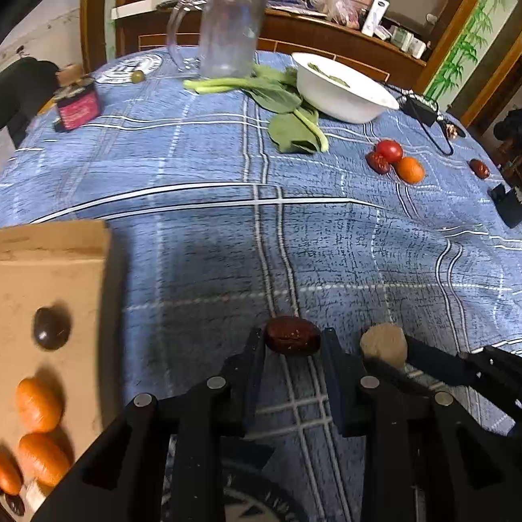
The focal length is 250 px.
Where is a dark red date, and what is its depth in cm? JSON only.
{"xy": [292, 335], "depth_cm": 11.5}
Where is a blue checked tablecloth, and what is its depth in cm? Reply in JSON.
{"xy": [213, 240], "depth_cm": 15.9}
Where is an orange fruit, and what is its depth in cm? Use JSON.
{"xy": [410, 170], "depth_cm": 23.5}
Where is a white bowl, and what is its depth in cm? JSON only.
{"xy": [342, 90], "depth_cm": 20.7}
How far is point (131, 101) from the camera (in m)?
0.205
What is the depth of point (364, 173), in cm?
23.1
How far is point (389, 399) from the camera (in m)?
0.067
